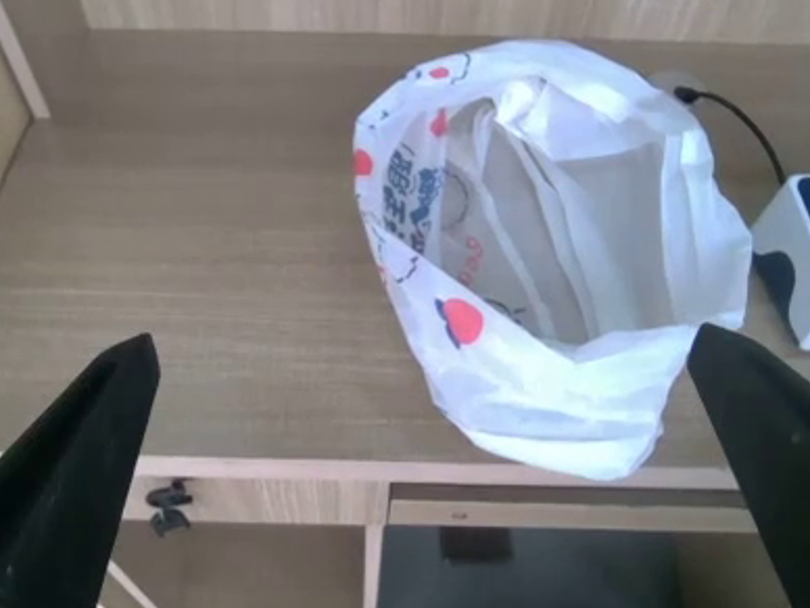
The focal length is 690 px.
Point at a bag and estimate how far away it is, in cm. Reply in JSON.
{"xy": [566, 243], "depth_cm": 51.1}
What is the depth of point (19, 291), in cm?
48.8
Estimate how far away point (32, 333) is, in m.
0.47
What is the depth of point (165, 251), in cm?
51.0
